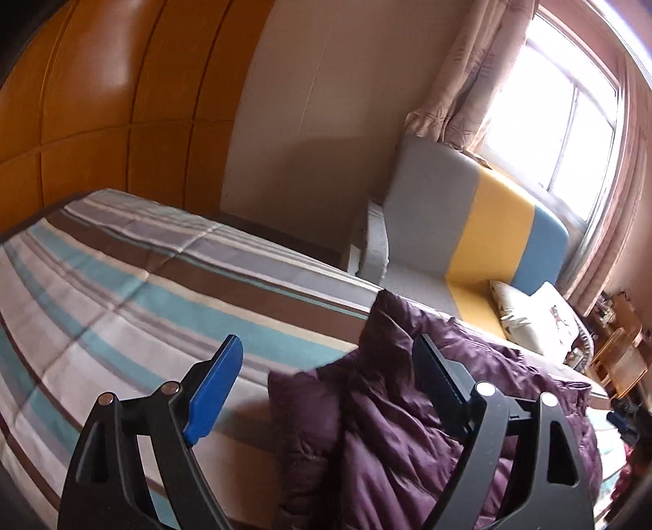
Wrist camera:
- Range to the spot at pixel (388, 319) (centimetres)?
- 19.0 centimetres
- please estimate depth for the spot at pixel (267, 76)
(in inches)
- 41.6 inches
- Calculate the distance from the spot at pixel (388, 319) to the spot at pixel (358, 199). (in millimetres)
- 1195 millimetres
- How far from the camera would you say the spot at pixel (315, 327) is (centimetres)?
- 29.1 centimetres
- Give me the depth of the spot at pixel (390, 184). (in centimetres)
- 94.5 centimetres
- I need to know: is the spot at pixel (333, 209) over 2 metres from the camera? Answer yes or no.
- no
